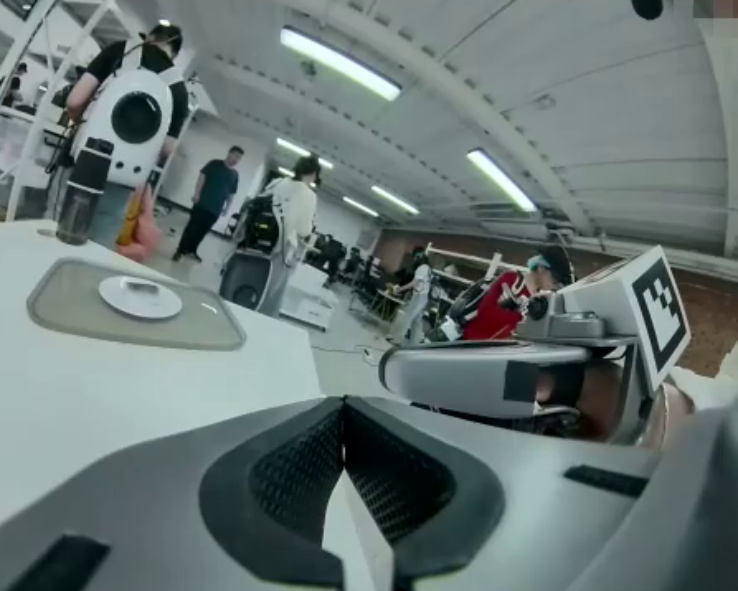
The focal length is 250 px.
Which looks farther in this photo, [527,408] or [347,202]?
[347,202]

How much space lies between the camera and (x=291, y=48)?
6.699 feet

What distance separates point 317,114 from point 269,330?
157.08 inches

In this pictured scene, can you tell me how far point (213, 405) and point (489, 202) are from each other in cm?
494.6

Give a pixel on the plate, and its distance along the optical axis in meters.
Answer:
(142, 296), 0.363 meters

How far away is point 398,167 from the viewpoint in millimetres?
4329

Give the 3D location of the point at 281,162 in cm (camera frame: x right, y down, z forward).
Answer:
(-189.3, -291.1, 482.0)

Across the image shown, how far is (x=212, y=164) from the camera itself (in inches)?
105.61

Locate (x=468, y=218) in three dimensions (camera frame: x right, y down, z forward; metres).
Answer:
(2.039, -1.536, 4.824)

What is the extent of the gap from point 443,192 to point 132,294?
197.10 inches

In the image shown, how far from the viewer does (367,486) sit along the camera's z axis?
89mm

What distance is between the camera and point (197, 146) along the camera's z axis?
13.901 feet

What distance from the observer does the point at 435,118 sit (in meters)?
2.590

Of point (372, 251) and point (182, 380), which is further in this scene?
point (372, 251)

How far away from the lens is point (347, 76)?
235.4 cm

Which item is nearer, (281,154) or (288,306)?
(288,306)

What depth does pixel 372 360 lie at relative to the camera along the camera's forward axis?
9.620 ft

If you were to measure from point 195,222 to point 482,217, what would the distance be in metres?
4.712

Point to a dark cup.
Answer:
[75, 210]
